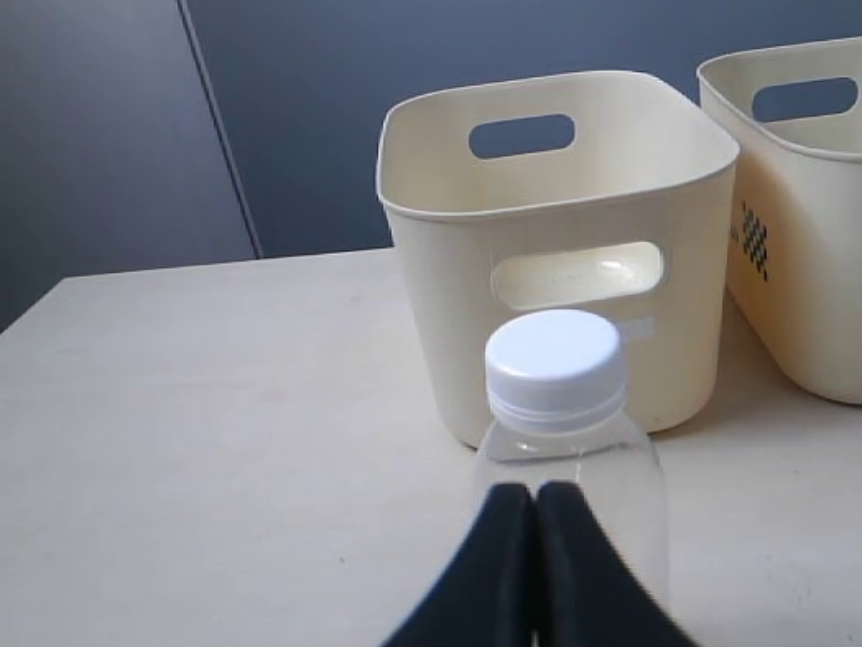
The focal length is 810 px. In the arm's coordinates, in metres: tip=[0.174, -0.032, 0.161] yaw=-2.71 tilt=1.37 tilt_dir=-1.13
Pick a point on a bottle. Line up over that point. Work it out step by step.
Bottle: pixel (558, 376)
Where the gripper would land: below the image
Error right in the image ≈ 0.005 m
Error up in the image ≈ 0.090 m
Image right, in the arm's axes = (cos(yaw), sin(yaw)) = (cos(-2.71), sin(-2.71)) = (-0.908, -0.418)
Image up, in the arm's axes = (-sin(yaw), cos(yaw)) = (0.418, -0.908)
Move = error right × image right + error up × image up = 0.005 × (-0.908, -0.418) + 0.090 × (0.418, -0.908) = (0.033, -0.084) m
Target = tip + move = (0.174, -0.032) + (0.033, -0.084) = (0.207, -0.116) m
Length of the move = √(0.033² + (-0.084)²) = 0.090 m
Lined up before moving (within 0.02 m)? 0.090 ≥ 0.02, so no
